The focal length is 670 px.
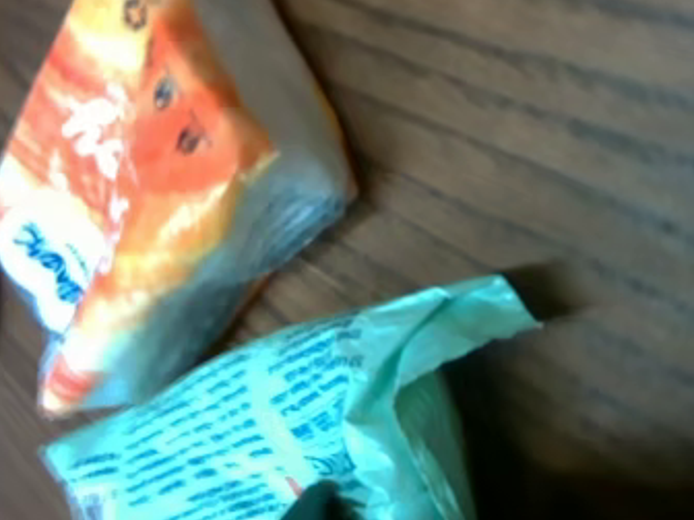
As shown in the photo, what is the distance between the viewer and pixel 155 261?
10.7 centimetres

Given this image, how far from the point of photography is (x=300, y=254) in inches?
5.06

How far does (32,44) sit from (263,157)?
0.113m

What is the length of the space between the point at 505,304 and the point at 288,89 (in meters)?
0.047

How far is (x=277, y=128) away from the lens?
3.83 inches

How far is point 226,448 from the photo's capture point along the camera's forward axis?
102mm

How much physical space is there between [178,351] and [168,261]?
0.081ft

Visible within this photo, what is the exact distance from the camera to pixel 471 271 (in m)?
0.105

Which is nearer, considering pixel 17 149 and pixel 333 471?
pixel 333 471

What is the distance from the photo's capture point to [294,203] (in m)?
0.102

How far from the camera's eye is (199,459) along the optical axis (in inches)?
4.12

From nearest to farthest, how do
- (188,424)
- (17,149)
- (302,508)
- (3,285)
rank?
1. (302,508)
2. (188,424)
3. (17,149)
4. (3,285)

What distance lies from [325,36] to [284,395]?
0.062 m

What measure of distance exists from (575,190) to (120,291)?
0.073 metres

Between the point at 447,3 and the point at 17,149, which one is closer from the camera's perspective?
the point at 447,3

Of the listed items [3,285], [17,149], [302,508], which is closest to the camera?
[302,508]

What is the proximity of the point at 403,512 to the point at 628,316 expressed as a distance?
0.041m

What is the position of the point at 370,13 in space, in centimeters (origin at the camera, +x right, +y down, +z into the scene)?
(0.4, -4.1, 11.3)

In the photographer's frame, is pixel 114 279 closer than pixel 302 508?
No

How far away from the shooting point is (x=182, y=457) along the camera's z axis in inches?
4.21

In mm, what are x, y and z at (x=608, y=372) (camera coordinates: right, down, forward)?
(38, 16, 92)

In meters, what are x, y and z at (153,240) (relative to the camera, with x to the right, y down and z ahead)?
(-0.028, -0.003, 0.106)

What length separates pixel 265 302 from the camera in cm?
13.6
